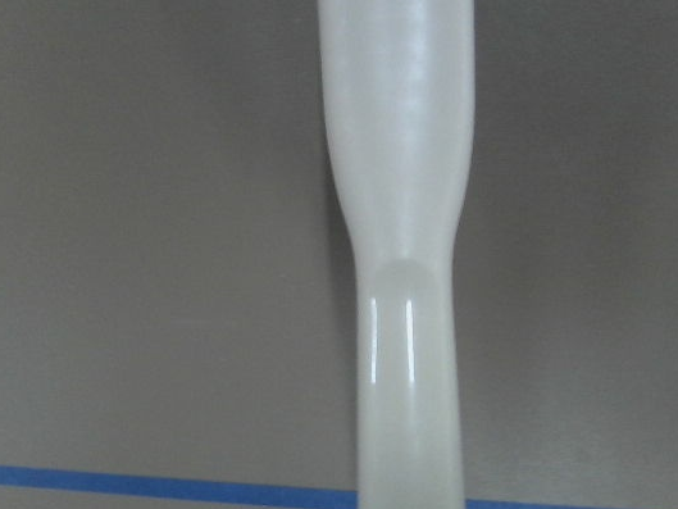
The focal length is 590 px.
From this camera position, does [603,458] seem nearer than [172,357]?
Yes

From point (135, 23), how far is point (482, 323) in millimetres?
187

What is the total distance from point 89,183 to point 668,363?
0.251 m

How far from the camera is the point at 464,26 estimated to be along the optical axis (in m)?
0.143

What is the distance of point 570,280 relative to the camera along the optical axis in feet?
0.761

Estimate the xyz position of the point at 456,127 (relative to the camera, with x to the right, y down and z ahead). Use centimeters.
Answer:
(2.8, -3.0, 14.1)

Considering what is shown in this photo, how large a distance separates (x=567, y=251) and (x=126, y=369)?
19.7cm

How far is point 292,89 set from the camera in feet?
0.776

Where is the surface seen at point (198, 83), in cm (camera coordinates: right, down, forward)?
(-5.7, -6.9, 24.3)

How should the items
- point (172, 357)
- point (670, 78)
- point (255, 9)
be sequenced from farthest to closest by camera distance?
point (172, 357), point (255, 9), point (670, 78)

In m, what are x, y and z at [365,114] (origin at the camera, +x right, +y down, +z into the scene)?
(0.006, -0.033, 0.138)

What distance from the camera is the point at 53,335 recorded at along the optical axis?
0.900 feet

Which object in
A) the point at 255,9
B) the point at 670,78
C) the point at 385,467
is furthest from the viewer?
the point at 255,9

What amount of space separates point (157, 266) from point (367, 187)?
150 mm

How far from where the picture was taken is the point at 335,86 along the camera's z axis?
14.3 cm

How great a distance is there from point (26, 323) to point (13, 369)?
2.4 centimetres

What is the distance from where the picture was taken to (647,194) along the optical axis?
222mm

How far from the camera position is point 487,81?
22.4cm

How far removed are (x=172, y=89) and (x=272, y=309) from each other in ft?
0.328

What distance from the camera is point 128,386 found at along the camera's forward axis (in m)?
0.272

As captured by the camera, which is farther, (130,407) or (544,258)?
(130,407)

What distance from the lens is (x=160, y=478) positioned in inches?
10.92

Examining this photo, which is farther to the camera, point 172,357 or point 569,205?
point 172,357
